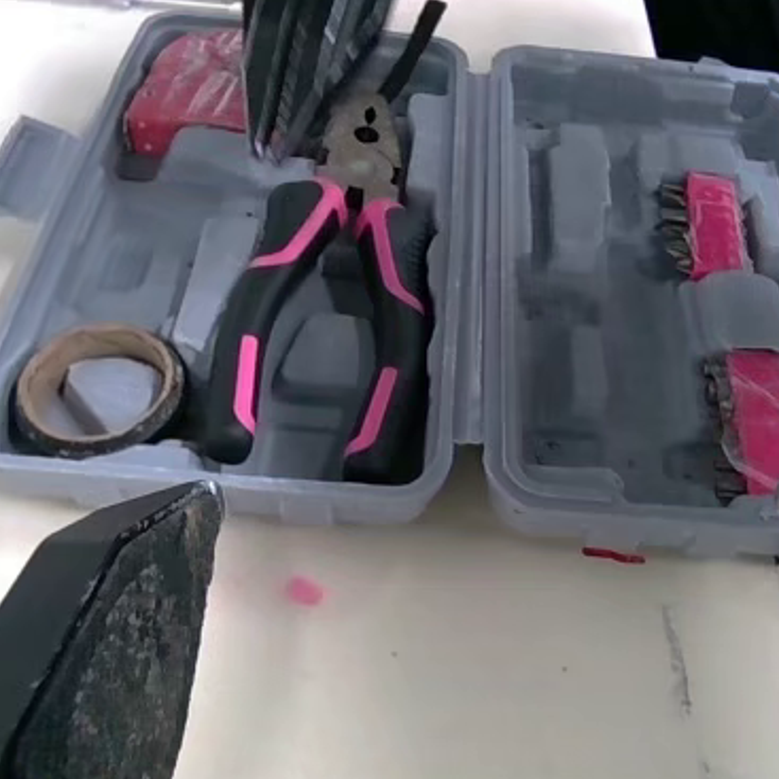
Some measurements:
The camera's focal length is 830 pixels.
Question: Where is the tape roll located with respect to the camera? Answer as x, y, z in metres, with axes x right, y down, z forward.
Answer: (-0.104, -0.013, 0.216)

